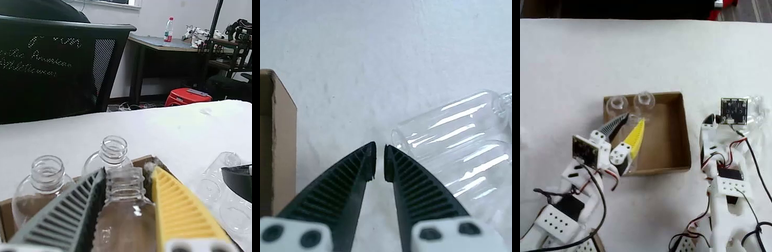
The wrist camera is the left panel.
Input: Estimate how far from the lens the surface at (18,177) is. Measure in m.
Output: about 0.32 m
Input: So which is further, the surface at (112,9) or the surface at (28,164)?
Output: the surface at (112,9)
Input: Determine whether the surface at (153,13) is positioned at a distance of less than 5 m from the camera.
Output: yes
Input: What's the depth of the surface at (166,16) in this frame? Measure in m.
Output: about 2.12 m
